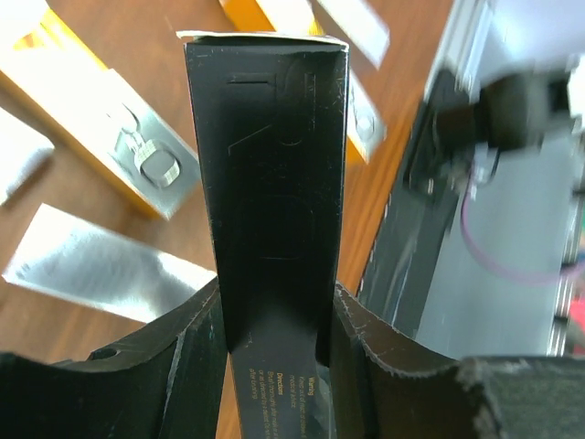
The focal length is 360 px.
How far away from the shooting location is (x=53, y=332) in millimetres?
226

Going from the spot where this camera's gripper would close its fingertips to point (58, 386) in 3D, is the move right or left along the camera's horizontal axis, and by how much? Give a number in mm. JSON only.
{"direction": "left", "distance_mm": 19}

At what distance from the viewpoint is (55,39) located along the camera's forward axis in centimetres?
20.0

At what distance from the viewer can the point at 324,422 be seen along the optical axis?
148 mm

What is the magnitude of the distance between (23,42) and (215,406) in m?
0.21

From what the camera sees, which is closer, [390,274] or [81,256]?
[81,256]

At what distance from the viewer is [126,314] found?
0.22 meters

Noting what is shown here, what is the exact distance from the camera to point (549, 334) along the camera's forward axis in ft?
2.25

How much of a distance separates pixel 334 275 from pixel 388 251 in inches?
12.35

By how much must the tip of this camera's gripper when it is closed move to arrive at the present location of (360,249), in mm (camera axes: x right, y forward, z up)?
(77, 244, -5)

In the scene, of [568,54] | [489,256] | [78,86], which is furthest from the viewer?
[568,54]

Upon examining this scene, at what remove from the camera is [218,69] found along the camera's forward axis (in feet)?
0.28

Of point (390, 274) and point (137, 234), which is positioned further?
point (390, 274)

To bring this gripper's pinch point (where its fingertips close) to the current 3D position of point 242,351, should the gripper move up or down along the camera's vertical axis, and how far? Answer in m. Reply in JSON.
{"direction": "down", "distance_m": 0.023}

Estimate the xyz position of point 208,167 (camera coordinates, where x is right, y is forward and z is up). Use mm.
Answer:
(-24, 97, 15)

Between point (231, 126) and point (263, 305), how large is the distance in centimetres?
5.9

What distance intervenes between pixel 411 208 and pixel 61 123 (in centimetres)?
36.7

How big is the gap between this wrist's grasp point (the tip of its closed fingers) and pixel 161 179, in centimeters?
12.7

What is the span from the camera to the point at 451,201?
0.49m

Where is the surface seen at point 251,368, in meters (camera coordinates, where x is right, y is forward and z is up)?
(-0.018, 0.134, -0.055)

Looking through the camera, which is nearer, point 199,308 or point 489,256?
point 199,308

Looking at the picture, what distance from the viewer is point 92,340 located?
239mm

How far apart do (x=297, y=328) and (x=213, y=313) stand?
0.04 m

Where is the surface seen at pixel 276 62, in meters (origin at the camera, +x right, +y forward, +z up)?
(-0.005, 0.083, 0.037)

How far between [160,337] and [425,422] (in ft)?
0.20

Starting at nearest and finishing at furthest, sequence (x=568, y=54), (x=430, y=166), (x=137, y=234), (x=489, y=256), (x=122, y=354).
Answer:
(x=122, y=354) → (x=137, y=234) → (x=430, y=166) → (x=489, y=256) → (x=568, y=54)

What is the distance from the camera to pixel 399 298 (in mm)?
418
